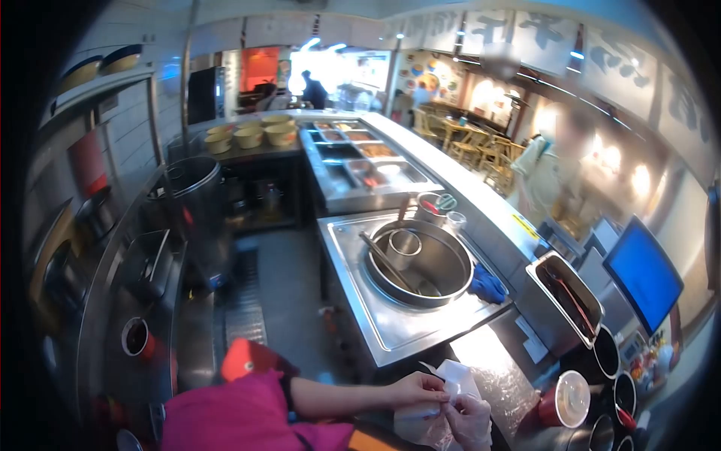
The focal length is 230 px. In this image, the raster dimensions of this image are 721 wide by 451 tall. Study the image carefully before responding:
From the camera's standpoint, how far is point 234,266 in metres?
1.490

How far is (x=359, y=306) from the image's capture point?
0.680 m

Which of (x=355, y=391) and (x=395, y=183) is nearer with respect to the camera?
(x=355, y=391)

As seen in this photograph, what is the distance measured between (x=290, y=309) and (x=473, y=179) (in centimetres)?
138.4

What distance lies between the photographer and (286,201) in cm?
179.7

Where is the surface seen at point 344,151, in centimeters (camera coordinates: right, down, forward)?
(-19.1, -56.0, 141.8)

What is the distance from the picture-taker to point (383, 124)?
1.866 m

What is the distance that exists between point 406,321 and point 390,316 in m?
0.053

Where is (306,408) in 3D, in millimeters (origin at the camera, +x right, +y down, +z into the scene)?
(-100, 250, 260)

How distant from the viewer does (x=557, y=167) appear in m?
1.054

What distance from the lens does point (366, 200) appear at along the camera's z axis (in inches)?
44.43

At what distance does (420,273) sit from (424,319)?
1.173ft

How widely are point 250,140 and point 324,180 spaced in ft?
3.033

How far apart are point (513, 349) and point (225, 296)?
1.716m

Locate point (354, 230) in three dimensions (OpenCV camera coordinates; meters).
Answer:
(-0.081, -0.032, 0.945)

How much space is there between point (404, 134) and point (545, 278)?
59.03 inches

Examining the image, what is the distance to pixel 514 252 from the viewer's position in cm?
82.5

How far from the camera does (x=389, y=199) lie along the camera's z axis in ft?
3.871

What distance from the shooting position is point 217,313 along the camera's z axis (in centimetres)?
131.4

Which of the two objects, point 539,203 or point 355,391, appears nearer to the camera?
point 355,391
